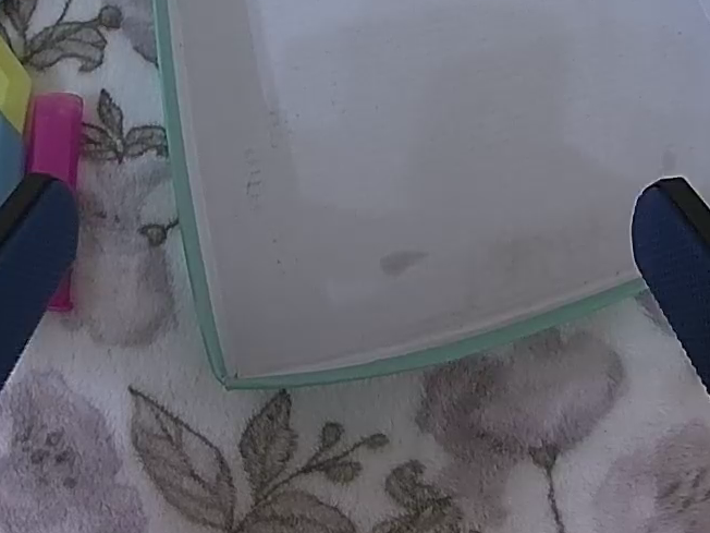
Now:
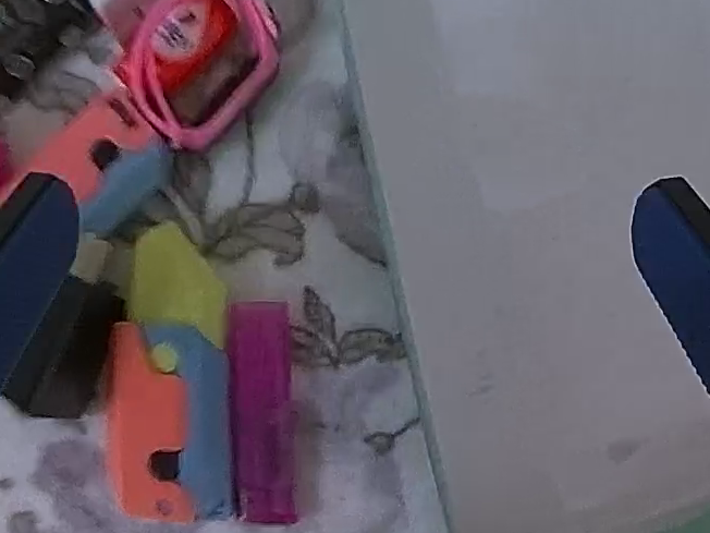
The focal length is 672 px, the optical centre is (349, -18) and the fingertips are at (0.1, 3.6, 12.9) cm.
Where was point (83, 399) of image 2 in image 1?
out of view
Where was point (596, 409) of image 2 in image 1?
[372, 219]
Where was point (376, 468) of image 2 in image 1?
[149, 259]
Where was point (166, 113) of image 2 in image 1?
out of view
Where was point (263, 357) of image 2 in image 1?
[55, 143]
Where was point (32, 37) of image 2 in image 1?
out of view
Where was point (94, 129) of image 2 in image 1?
out of view
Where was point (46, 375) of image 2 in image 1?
out of view
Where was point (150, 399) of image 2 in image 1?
out of view
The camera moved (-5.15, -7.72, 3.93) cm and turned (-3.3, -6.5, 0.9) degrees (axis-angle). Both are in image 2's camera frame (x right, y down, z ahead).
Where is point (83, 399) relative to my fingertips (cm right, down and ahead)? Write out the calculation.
Same point in image 1: out of view, so can't triangulate
Depth by eye ≈ 18.5 cm
Right of the camera ≈ -9.2 cm
Down from the camera ≈ 14.3 cm
From the fingertips = (right, down, depth) - fingertips = (-9.2, 14.3, 18.5) - (0.1, 3.6, 12.9) = (-9.3, 10.7, 5.6) cm
Between the fingers? no
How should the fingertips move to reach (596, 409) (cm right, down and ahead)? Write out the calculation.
Same point in image 1: (372, 219)
Lens distortion: too large to triangulate
Depth by eye ≈ 18.1 cm
Right of the camera ≈ 8.3 cm
Down from the camera ≈ 14.3 cm
From the fingertips = (right, down, depth) - fingertips = (8.3, 14.3, 18.1) - (0.1, 3.6, 12.9) = (8.2, 10.7, 5.2) cm
Between the fingers? no
